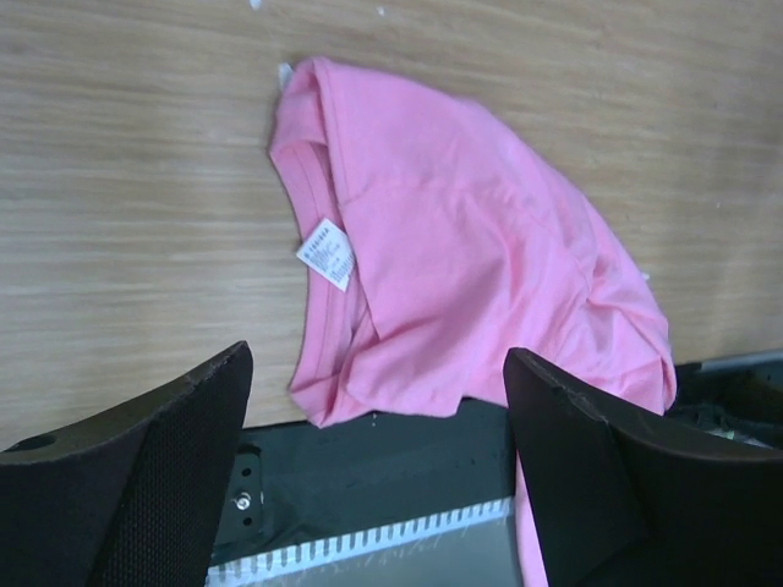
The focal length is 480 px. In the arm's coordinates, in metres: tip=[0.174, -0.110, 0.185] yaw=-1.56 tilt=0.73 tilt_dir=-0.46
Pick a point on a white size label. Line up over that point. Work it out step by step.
White size label: pixel (327, 253)
Where the gripper would land: (281, 265)
Offset right in the image ≈ 0.028 m
Offset up in the image ≈ 0.007 m
Image right, in the arm's axes = (cos(yaw), sin(yaw)) = (cos(-1.56), sin(-1.56)) = (0.011, -1.000)
Image up, in the arm's axes = (-sin(yaw), cos(yaw)) = (1.000, 0.011)
Move = offset right × image right + offset up × image up = 0.028 × (0.011, -1.000) + 0.007 × (1.000, 0.011) = (0.007, -0.028) m
New position = tip + move = (0.174, -0.110) + (0.007, -0.028) = (0.181, -0.138) m
Distance to move = √(0.007² + (-0.028)²) = 0.029 m
Lined up before the move (within 0.02 m)? 0.029 ≥ 0.02, so no
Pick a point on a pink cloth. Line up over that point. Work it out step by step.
Pink cloth: pixel (485, 256)
Where the gripper would land: (281, 265)
Offset right in the image ≈ 0.130 m
Offset up in the image ≈ 0.003 m
Image right, in the arm's axes = (cos(yaw), sin(yaw)) = (cos(-1.56), sin(-1.56)) = (0.011, -1.000)
Image up, in the arm's axes = (-sin(yaw), cos(yaw)) = (1.000, 0.011)
Move = offset right × image right + offset up × image up = 0.130 × (0.011, -1.000) + 0.003 × (1.000, 0.011) = (0.004, -0.130) m
New position = tip + move = (0.174, -0.110) + (0.004, -0.130) = (0.178, -0.240) m
Distance to move = √(0.004² + (-0.130)²) = 0.130 m
Lined up before the move (within 0.02 m)? 0.130 ≥ 0.02, so no
